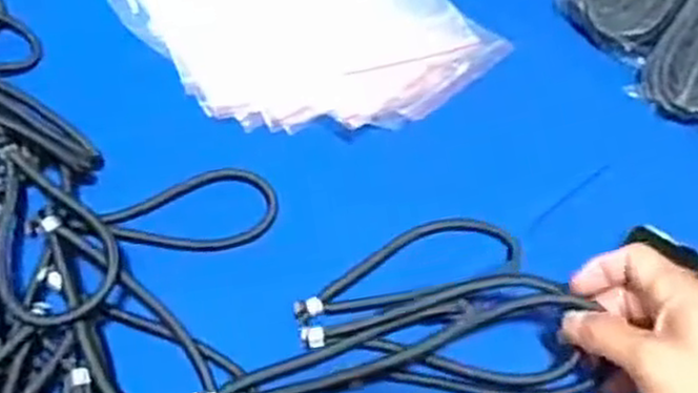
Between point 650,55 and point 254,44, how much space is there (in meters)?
0.353

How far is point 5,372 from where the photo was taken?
446mm

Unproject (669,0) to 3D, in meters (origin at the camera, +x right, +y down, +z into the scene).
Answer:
(0.283, -0.175, 0.707)

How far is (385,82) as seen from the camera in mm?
650

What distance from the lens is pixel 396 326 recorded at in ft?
1.665

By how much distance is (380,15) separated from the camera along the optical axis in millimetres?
692

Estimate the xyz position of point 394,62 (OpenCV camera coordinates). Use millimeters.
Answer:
(38, -113, 661)

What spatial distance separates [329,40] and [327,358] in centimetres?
29.2

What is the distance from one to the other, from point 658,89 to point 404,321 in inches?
13.84

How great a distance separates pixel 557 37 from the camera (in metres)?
0.759

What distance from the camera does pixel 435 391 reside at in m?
0.505

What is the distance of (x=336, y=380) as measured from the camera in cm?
49.2

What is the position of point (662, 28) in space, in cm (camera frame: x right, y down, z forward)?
(27.8, -15.0, 71.1)

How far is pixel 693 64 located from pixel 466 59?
0.191 meters

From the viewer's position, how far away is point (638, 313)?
0.483m

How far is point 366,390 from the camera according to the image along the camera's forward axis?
0.495 metres
